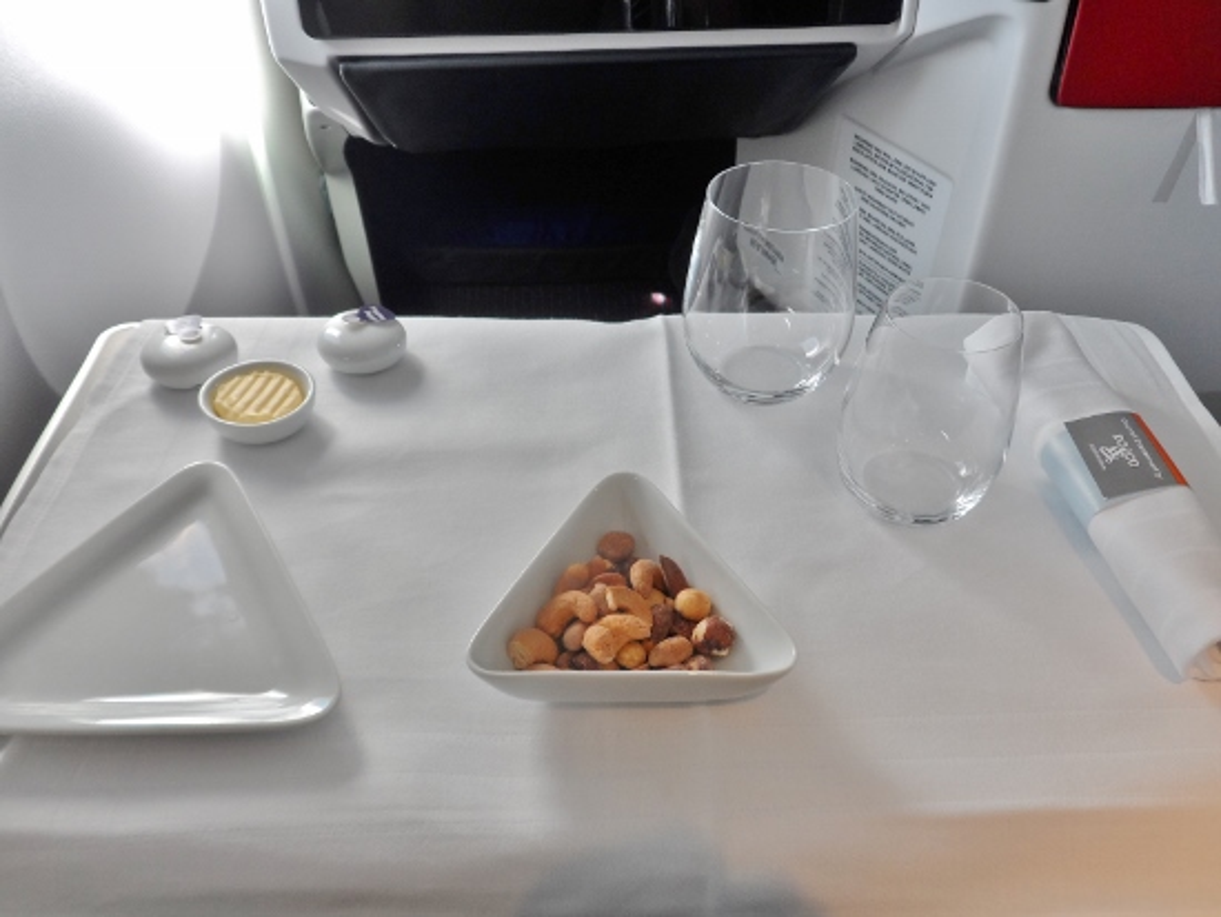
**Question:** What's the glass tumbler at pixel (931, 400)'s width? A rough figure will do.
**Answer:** 69 millimetres

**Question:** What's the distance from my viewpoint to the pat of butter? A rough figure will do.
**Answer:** 630 millimetres

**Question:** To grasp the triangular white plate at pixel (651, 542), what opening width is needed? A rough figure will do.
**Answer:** 104 millimetres

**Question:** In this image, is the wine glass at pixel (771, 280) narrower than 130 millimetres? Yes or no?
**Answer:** Yes

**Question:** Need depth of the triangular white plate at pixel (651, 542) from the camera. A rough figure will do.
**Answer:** 567 millimetres

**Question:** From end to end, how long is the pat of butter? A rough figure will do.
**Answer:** 39 millimetres

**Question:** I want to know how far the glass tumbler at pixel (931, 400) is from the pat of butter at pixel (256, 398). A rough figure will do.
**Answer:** 293 millimetres

